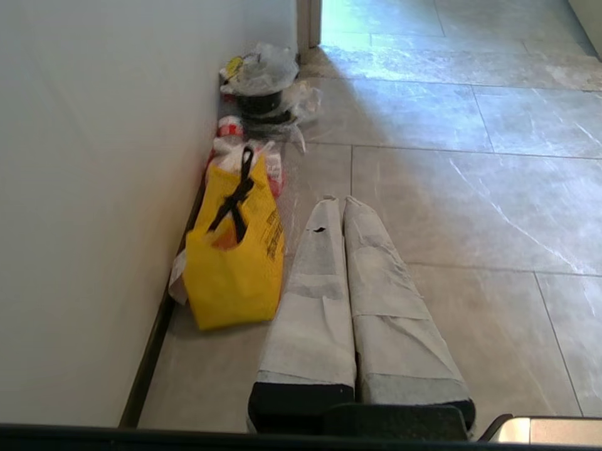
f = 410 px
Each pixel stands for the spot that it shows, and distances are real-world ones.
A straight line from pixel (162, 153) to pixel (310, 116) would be 0.57 meters long.
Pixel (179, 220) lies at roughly 0.91 meters from the camera.
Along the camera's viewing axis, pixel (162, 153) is 0.80 meters out.
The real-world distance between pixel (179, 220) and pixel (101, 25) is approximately 0.44 meters.
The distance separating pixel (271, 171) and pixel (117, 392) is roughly 0.57 meters.
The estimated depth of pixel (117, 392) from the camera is 0.67 meters.
